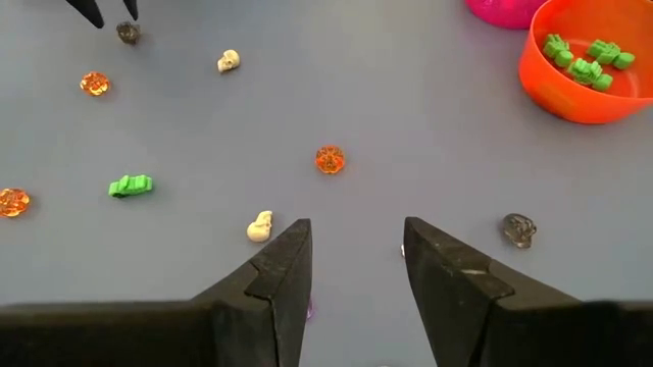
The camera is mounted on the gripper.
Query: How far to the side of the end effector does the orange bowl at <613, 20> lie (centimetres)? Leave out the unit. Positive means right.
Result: +24.0
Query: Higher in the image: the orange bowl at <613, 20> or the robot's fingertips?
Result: the orange bowl at <613, 20>
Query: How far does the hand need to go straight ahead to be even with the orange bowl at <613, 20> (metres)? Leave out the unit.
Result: 0.221
